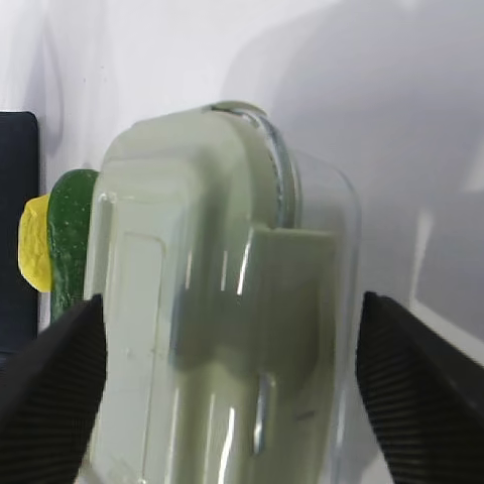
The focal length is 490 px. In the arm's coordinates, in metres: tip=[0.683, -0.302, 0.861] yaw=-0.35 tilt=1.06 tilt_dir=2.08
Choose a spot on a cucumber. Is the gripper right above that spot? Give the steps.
Cucumber: pixel (69, 206)
Going straight down, the gripper lands at: (229, 327)
Error right in the picture ≈ -0.175 m
Error up in the picture ≈ 0.065 m
Picture right, in the arm's axes = (cos(yaw), sin(yaw)) = (cos(-0.35), sin(-0.35)) = (0.939, -0.343)
Picture up, in the arm's axes = (-sin(yaw), cos(yaw)) = (0.343, 0.939)
Move = error right × picture right + error up × picture up = -0.175 × (0.939, -0.343) + 0.065 × (0.343, 0.939) = (-0.142, 0.121) m
New position = tip + move = (0.683, -0.302) + (-0.142, 0.121) = (0.541, -0.181) m
Length of the move = √((-0.142)² + 0.121²) = 0.187 m
Lined up (within 0.02 m)? 0.187 ≥ 0.02, so no
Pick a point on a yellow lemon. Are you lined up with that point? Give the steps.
Yellow lemon: pixel (33, 257)
Going straight down, the gripper lands at: (229, 327)
Error right in the picture ≈ -0.247 m
Error up in the picture ≈ 0.043 m
Picture right, in the arm's axes = (cos(yaw), sin(yaw)) = (cos(-0.35), sin(-0.35)) = (0.939, -0.343)
Picture up, in the arm's axes = (-sin(yaw), cos(yaw)) = (0.343, 0.939)
Move = error right × picture right + error up × picture up = -0.247 × (0.939, -0.343) + 0.043 × (0.343, 0.939) = (-0.217, 0.125) m
New position = tip + move = (0.683, -0.302) + (-0.217, 0.125) = (0.466, -0.177) m
Length of the move = √((-0.217)² + 0.125²) = 0.250 m
Lined up (within 0.02 m)? 0.250 ≥ 0.02, so no
